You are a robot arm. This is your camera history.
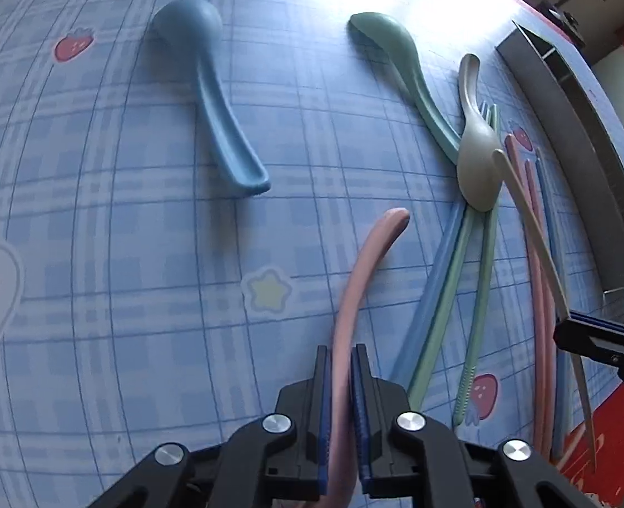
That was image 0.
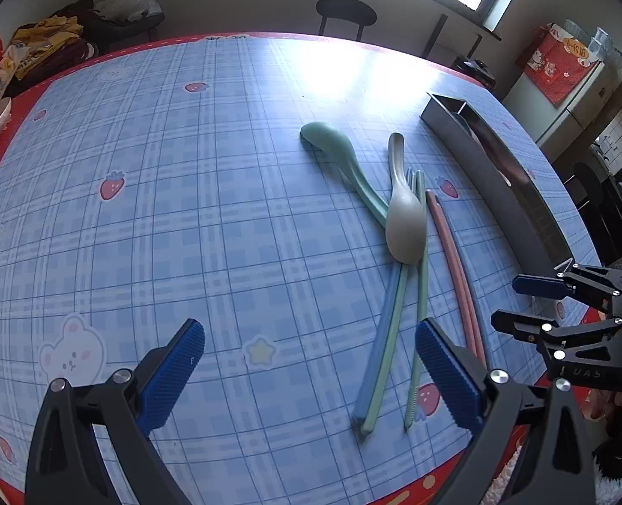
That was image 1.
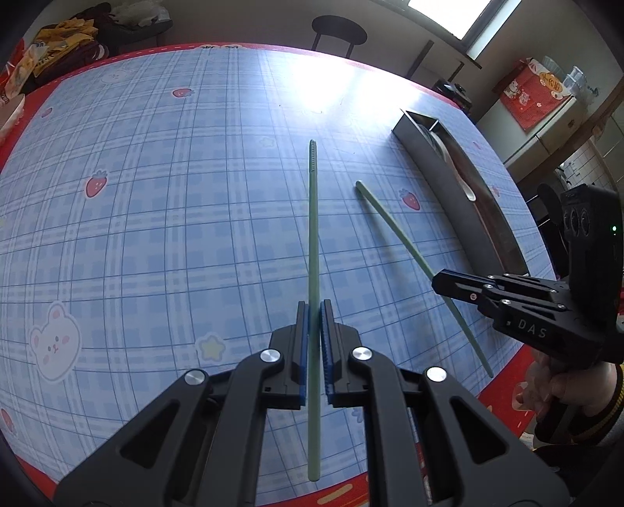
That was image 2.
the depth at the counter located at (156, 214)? 15.6 centimeters.
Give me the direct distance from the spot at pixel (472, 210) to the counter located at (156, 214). 30.8 centimeters.
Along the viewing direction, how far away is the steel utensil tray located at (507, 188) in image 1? 22.1 centimeters.
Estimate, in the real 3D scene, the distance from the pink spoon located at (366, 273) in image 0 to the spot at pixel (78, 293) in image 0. 11.1 centimeters.
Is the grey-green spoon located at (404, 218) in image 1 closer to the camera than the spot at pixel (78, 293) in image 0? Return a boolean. False
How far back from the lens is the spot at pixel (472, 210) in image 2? 22.6 centimeters.
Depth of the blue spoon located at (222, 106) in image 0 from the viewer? 14.2 centimeters.
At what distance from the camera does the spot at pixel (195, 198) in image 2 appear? 17.2 centimeters.
